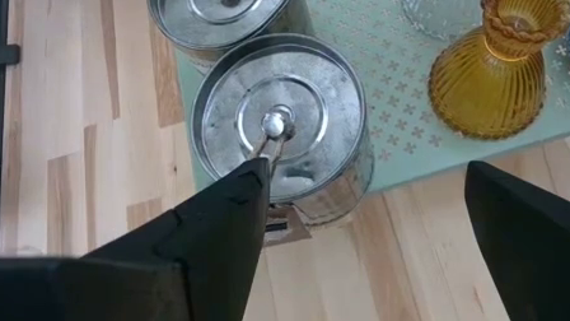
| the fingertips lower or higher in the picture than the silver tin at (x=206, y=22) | lower |
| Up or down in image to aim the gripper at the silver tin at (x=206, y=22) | up |
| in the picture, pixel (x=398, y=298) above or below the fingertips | below |
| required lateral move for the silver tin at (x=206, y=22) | left |
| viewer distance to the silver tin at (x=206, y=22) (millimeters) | 198 |
